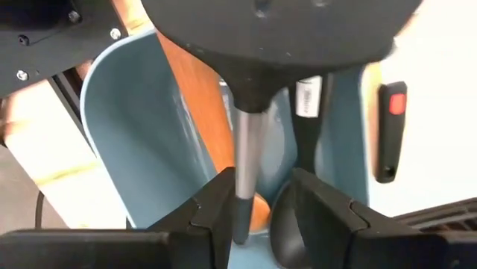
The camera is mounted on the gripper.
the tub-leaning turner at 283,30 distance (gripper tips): 7 centimeters
